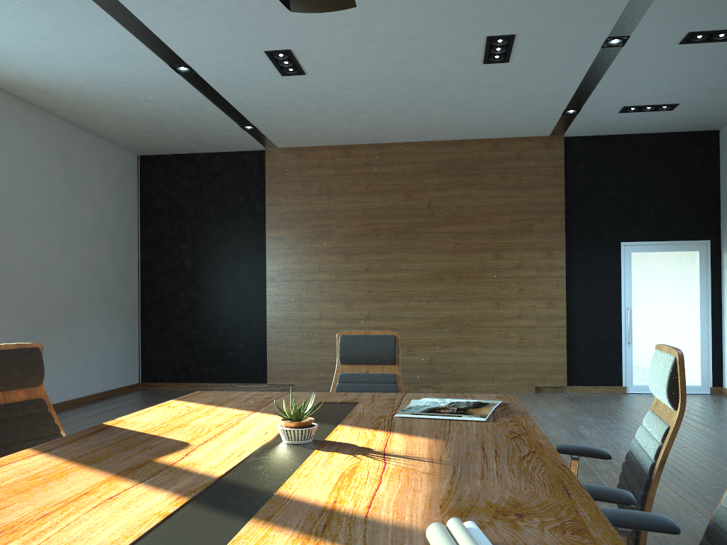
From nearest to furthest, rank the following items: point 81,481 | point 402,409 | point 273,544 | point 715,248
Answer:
point 273,544, point 81,481, point 402,409, point 715,248

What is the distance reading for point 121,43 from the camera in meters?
5.78

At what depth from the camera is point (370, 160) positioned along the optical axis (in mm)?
9414

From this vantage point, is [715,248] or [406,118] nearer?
[406,118]

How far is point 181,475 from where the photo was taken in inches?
70.6

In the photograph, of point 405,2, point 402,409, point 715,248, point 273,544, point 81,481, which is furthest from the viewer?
point 715,248

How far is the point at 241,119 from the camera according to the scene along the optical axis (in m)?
8.16

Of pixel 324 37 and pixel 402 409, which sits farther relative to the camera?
pixel 324 37

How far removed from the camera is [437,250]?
30.4 feet

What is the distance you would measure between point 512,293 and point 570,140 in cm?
238

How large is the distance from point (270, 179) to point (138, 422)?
739cm

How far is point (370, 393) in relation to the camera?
345cm

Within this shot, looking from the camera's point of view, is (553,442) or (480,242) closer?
(553,442)

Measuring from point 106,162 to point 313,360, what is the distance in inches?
164

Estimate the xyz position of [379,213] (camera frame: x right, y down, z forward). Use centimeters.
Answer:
(24, -132, 939)

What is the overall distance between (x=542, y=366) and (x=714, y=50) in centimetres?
457

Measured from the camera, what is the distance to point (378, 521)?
139 cm

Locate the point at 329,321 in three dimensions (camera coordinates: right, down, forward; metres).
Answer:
(-0.52, 0.31, 9.48)

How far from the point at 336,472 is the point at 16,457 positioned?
1.07 m

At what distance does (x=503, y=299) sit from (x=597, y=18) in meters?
4.46

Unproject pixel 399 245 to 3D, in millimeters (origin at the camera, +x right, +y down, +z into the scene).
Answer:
(533, -838, 9345)

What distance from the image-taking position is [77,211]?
8369mm

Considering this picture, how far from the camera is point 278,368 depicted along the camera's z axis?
9.58 meters
